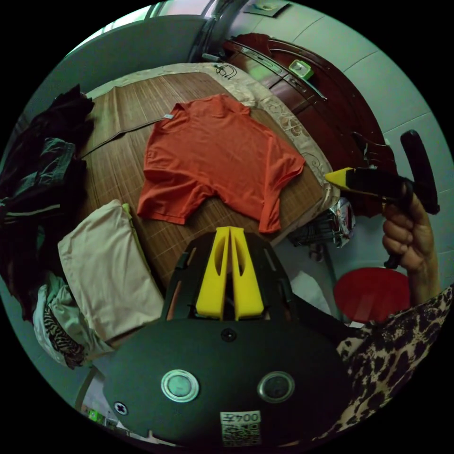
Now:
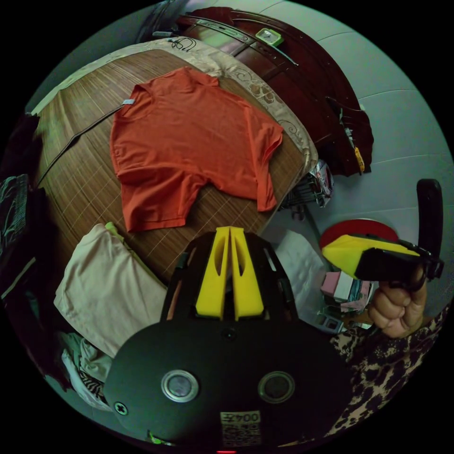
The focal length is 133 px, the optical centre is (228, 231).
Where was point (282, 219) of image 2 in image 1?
[296, 256]
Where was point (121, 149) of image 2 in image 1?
[153, 152]
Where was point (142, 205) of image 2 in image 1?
[154, 197]
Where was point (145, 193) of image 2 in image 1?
[160, 189]
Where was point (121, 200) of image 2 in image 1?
[141, 190]
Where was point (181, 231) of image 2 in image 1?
[180, 229]
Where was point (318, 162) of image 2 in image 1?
[340, 200]
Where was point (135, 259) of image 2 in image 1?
[133, 236]
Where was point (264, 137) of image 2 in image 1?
[281, 165]
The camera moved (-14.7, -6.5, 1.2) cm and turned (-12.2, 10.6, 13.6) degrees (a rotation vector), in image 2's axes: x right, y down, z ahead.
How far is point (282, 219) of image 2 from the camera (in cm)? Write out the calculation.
Same point in image 1: (296, 256)
Lens distortion: too large to triangulate
Estimated depth ≈ 200.4 cm
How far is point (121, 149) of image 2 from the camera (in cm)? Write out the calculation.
Same point in image 1: (153, 152)
Lens distortion: too large to triangulate
Estimated depth ≈ 39.0 cm
